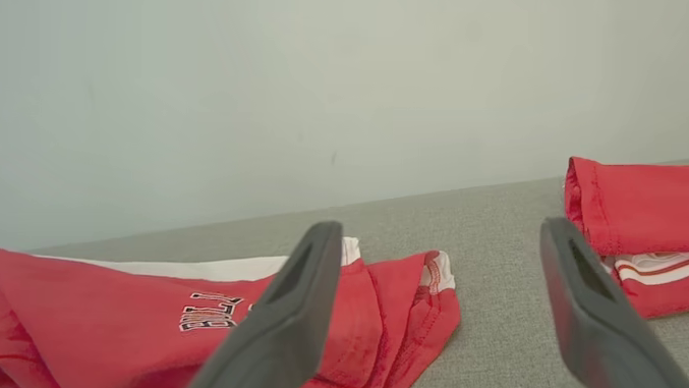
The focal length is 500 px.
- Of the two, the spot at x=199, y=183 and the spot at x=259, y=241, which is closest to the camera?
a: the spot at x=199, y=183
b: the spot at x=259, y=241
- b: the spot at x=259, y=241
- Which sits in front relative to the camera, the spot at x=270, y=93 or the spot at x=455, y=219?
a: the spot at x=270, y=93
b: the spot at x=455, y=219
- b: the spot at x=455, y=219
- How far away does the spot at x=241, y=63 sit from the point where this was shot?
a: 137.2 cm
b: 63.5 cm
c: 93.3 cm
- b: 63.5 cm
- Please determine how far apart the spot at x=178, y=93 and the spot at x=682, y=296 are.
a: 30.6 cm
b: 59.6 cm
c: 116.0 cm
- b: 59.6 cm
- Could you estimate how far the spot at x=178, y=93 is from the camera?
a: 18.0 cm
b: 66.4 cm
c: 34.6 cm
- b: 66.4 cm
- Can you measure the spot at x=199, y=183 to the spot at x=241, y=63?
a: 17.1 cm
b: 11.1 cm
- a: 17.1 cm
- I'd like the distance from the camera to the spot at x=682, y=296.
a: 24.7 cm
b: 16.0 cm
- a: 24.7 cm
